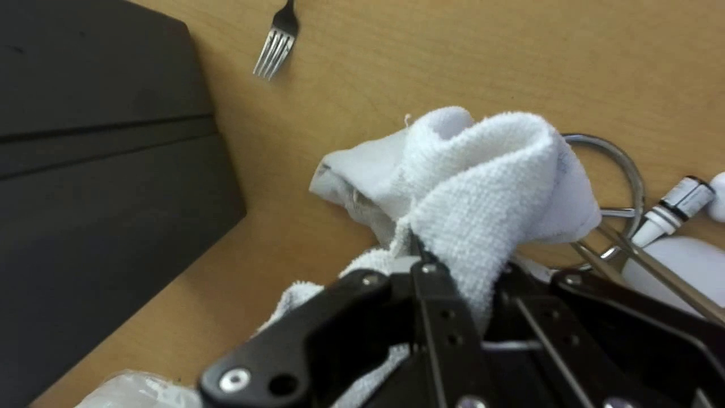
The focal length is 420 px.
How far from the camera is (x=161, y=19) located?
0.33 meters

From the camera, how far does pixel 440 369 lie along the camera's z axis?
79mm

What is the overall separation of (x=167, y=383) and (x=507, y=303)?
19.22 inches

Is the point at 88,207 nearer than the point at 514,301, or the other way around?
the point at 514,301

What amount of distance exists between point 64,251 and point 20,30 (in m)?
0.11

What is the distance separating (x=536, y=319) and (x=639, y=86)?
1.104ft

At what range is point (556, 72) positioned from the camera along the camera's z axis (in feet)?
1.15

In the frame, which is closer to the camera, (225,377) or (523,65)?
(225,377)

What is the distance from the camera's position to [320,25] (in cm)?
36.3

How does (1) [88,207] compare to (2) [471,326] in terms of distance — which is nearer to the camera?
(2) [471,326]

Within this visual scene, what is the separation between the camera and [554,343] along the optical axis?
0.285 ft

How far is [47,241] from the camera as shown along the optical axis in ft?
0.63

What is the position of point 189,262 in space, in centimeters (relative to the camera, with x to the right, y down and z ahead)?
(-12.9, 4.1, 30.5)

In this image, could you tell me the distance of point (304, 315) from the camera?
0.10m

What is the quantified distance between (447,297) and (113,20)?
0.932ft

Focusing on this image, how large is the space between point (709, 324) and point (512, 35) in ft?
0.99

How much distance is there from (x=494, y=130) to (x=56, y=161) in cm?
20.6

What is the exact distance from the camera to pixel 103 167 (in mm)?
235

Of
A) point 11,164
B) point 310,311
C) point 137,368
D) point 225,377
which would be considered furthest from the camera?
point 137,368

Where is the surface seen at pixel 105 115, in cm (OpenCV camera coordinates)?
(-15.2, -5.3, 24.3)

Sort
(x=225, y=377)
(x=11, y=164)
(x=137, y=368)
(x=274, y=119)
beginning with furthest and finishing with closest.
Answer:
(x=137, y=368) → (x=274, y=119) → (x=11, y=164) → (x=225, y=377)

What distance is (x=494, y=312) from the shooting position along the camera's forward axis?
4.93 inches

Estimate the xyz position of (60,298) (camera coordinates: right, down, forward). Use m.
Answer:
(-0.144, 0.044, 0.197)
